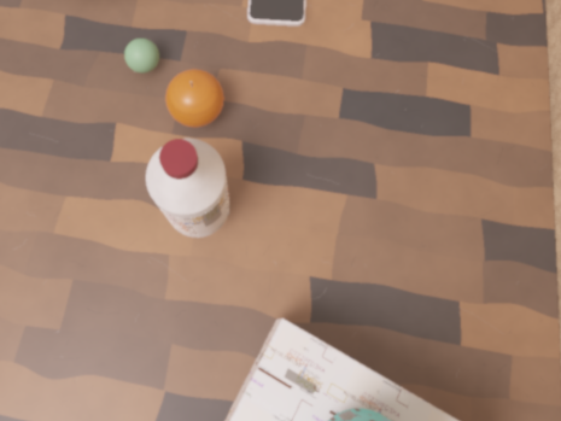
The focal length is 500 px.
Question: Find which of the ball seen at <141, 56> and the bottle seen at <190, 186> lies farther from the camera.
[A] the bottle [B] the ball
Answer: B

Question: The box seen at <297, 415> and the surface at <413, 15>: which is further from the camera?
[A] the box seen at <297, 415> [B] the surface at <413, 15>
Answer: B

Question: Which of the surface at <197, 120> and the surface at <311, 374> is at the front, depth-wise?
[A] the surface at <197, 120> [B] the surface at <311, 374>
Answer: B

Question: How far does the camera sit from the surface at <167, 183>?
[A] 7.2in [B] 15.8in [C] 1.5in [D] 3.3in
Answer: B

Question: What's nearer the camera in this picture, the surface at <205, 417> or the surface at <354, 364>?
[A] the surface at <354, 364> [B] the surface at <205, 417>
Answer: A

